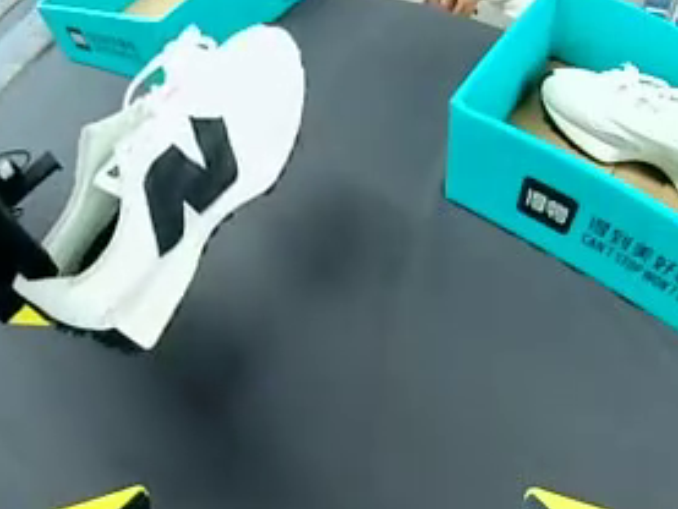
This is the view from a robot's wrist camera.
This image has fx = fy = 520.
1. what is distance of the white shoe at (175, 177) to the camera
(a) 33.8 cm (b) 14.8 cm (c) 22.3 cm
a
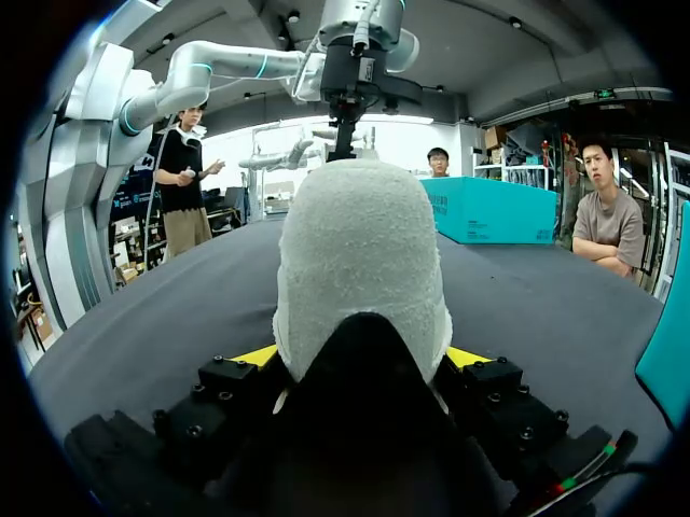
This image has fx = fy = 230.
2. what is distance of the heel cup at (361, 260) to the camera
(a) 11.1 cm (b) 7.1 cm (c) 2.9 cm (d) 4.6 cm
b
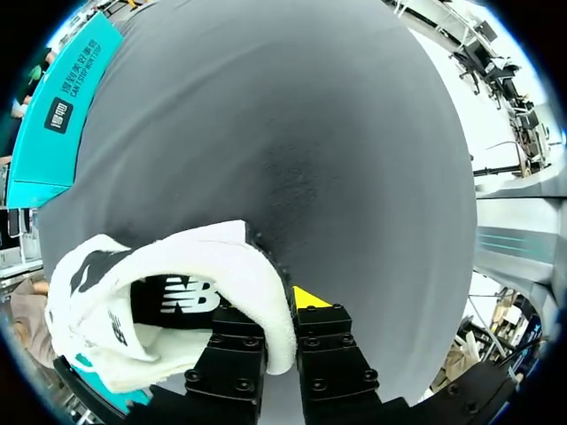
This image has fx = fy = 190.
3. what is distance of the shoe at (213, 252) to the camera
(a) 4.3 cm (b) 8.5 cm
b
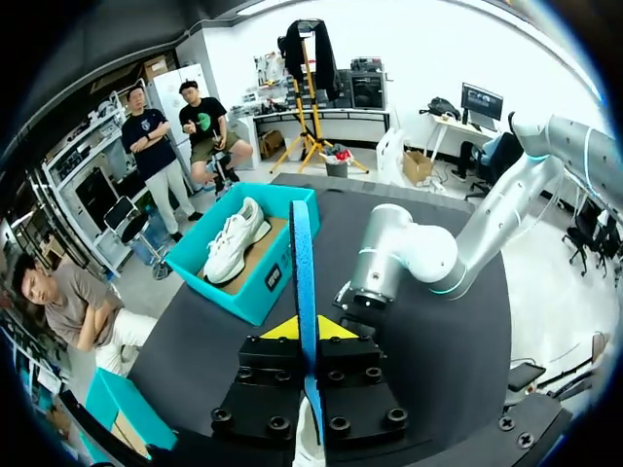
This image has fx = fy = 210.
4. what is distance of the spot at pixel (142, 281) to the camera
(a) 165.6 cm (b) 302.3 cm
a
